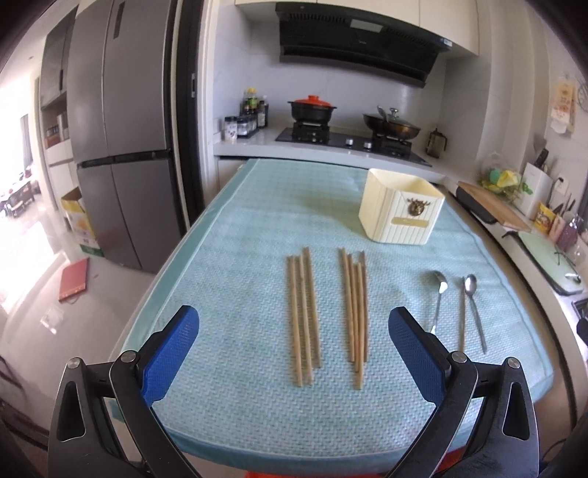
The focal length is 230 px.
Query: Assess if the single chopstick at [463, 319] is at a larger distance from the camera than the spot at pixel [300, 151]. Return a boolean.
Result: false
Query: Estimate the camera's range to the light blue mat at [239, 396]. (Unit: cm) Answer in a sentence.
Result: The image puts the light blue mat at [239, 396] at a depth of 20.6 cm.
Query: Which of the two, the cream utensil holder at [400, 211] or the fridge at [121, 146], is further from the camera? Answer in a sentence.
Result: Of the two, the cream utensil holder at [400, 211] and the fridge at [121, 146], the farther is the fridge.
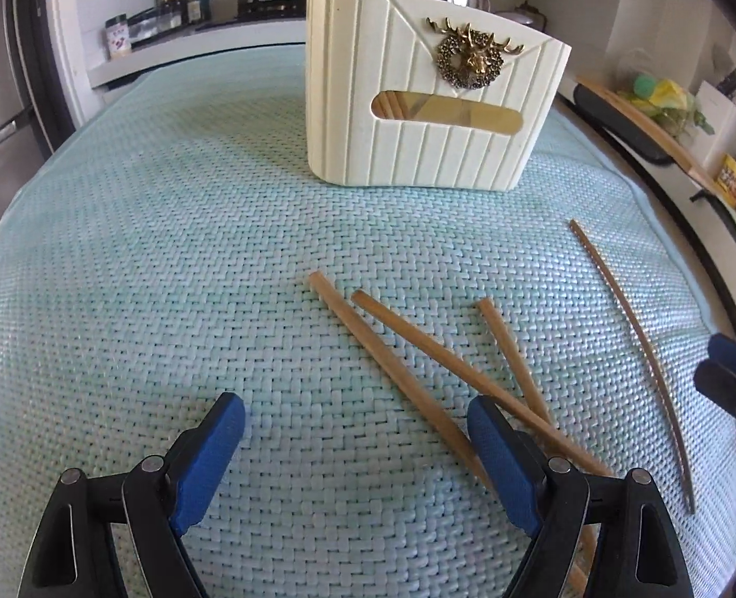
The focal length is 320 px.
Query: Assess if the spot at pixel [118, 477] is at a larger distance from the camera than the green mat at [149, 239]. Return a boolean.
Result: false
Query: Estimate the camera's range to the spot at pixel [414, 548]. (Unit: cm) Answer in a sentence.
Result: The image puts the spot at pixel [414, 548] at a depth of 8.6 cm.
Query: Which of the two, the spot at pixel [258, 98] or the spot at pixel [269, 440], is further from the camera? Answer in a sentence.
Result: Of the two, the spot at pixel [258, 98] and the spot at pixel [269, 440], the farther is the spot at pixel [258, 98].
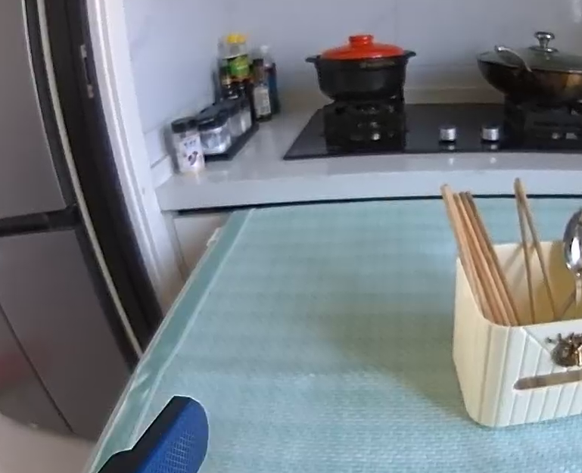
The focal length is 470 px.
Query: Assess if the spot at pixel [404, 464] is at a larger distance from the camera than the spot at pixel [244, 45]. Return a boolean.
Result: false
Query: Estimate the camera's range to the pale green woven table mat at [329, 376]. (Unit: cm) Answer in a sentence.
Result: The image puts the pale green woven table mat at [329, 376] at a depth of 47.8 cm.
Query: Which of the two, the spot at pixel [256, 375] or the cream ribbed plastic holder at [549, 357], is further from the camera? Answer in a sentence.
Result: Of the two, the spot at pixel [256, 375] and the cream ribbed plastic holder at [549, 357], the farther is the spot at pixel [256, 375].
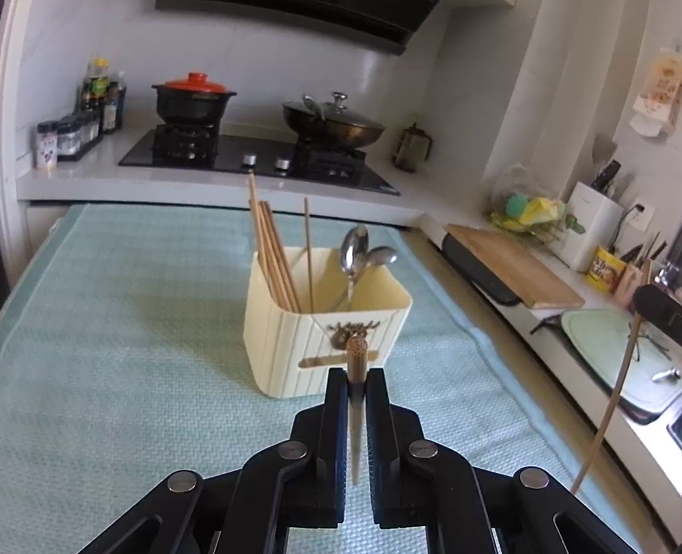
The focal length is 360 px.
Query: Assess if the holder at [323, 333] is at a larger distance from the camera than the spot at pixel [316, 75]. Return a boolean.
Result: false
Query: Estimate the camera's range to the spot at pixel [398, 443]. (Unit: cm) Answer in a sentence.
Result: The image puts the spot at pixel [398, 443] at a depth of 8.1 cm.
Query: Which of the two, the spot at pixel [460, 1] or the spot at pixel [75, 323], is further from the camera? Answer in a sentence.
Result: Of the two, the spot at pixel [460, 1] and the spot at pixel [75, 323], the farther is the spot at pixel [460, 1].
